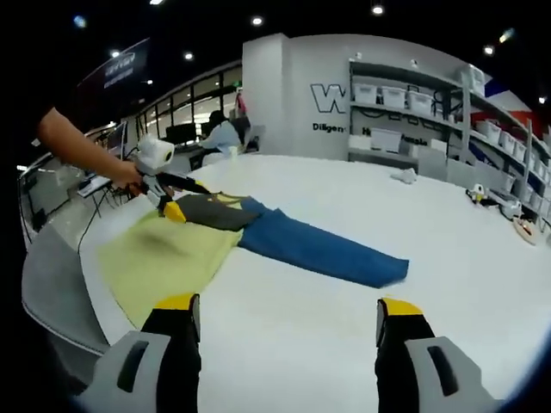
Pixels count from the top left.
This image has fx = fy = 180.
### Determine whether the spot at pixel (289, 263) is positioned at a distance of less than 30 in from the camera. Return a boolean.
True

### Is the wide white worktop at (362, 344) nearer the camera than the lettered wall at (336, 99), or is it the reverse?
The wide white worktop

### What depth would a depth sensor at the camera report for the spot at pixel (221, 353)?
6.1 in

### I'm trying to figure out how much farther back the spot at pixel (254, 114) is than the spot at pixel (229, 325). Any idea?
89.3 in

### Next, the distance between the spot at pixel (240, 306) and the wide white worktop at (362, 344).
6.5 in

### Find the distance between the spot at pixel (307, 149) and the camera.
105.1 in

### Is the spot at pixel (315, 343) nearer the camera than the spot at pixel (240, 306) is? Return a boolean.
True

